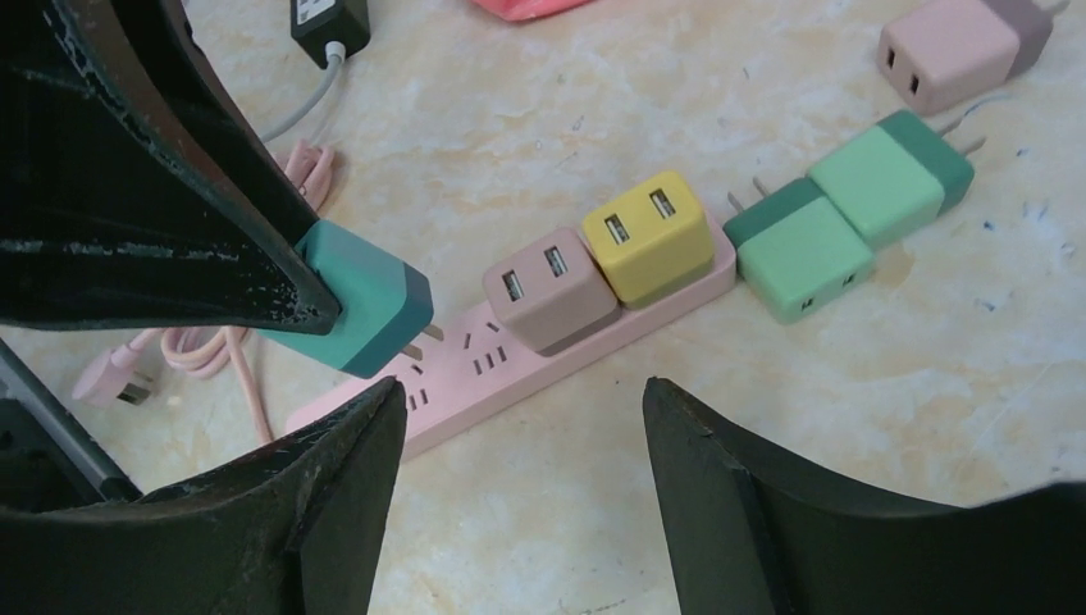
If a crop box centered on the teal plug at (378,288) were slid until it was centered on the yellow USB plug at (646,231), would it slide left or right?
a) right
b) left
a)
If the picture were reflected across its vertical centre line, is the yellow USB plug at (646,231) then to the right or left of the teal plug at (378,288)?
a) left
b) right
a)
